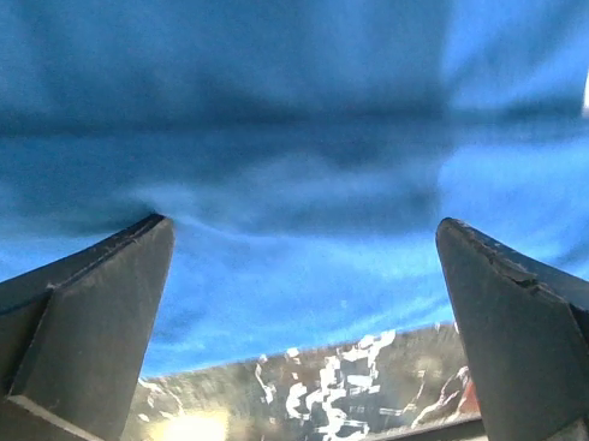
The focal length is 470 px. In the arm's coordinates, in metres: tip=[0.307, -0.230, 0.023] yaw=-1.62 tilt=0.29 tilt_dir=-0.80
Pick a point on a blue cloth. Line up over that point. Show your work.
Blue cloth: at (309, 67)
Spot straight below the gripper: (303, 226)
Offset right in the image ≈ 0.002 m
Offset up in the image ≈ 0.051 m
Image right, in the arm's axes = (cos(yaw), sin(yaw)) = (cos(-1.62), sin(-1.62)) = (-0.049, -0.999)
Image up, in the arm's axes = (-sin(yaw), cos(yaw)) = (0.999, -0.049)
Move = offset right × image right + offset up × image up = 0.002 × (-0.049, -0.999) + 0.051 × (0.999, -0.049) = (0.051, -0.004) m
Target = tip + move = (0.307, -0.230) + (0.051, -0.004) = (0.358, -0.234) m
Length of the move = √(0.051² + (-0.004)²) = 0.051 m
Lined up before moving (within 0.02 m)? 0.051 ≥ 0.02, so no
